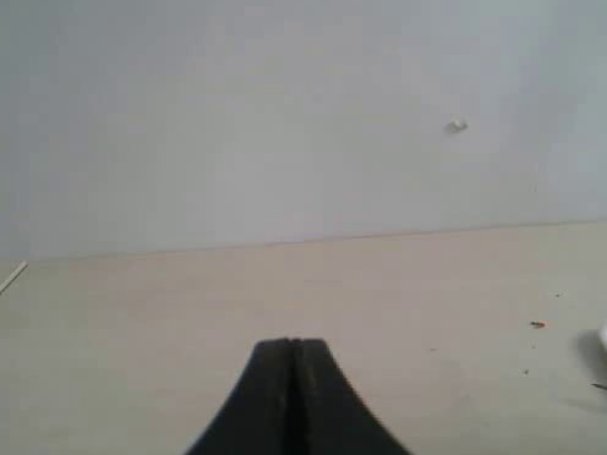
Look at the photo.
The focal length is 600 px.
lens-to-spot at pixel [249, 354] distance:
20.0 inches
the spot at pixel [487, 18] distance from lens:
23.0 inches
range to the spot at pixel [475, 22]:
23.1 inches
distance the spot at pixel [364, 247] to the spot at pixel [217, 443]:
23.9 inches
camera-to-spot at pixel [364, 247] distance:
26.8 inches
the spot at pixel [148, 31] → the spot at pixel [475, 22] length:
12.5 inches
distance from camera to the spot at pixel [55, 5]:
22.7 inches
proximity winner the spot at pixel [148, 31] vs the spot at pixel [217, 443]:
the spot at pixel [217, 443]
